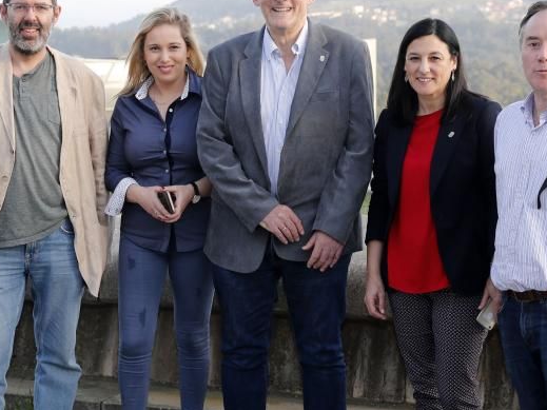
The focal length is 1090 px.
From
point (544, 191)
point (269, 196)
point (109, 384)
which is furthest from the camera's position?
point (109, 384)

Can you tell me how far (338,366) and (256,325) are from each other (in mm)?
373

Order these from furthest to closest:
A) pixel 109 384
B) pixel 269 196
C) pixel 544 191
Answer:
pixel 109 384 → pixel 269 196 → pixel 544 191

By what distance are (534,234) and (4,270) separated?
2.13 metres

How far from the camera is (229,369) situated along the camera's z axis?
4.39 m

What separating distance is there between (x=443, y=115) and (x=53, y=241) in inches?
64.8

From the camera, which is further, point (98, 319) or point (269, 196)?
point (98, 319)

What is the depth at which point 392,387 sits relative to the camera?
471 centimetres

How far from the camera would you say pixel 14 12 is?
4376mm

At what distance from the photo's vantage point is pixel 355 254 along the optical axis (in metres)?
4.74

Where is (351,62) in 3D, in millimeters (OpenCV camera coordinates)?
(306, -559, 4361)

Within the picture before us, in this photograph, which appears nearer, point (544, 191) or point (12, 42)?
point (544, 191)

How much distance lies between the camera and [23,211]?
173 inches

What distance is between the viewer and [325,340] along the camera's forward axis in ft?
14.0

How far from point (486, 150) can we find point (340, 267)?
78 cm

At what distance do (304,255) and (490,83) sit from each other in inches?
1705

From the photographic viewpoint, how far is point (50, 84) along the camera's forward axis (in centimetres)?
450

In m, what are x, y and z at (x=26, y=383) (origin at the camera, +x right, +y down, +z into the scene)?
(-1.18, 0.85, 5.15)

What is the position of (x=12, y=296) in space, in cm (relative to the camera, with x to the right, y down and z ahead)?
(-108, 38, 446)

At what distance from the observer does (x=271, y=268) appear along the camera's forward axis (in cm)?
438

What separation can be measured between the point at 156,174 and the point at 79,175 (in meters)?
0.32

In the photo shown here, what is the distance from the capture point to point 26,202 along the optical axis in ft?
14.5

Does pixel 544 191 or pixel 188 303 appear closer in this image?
pixel 544 191
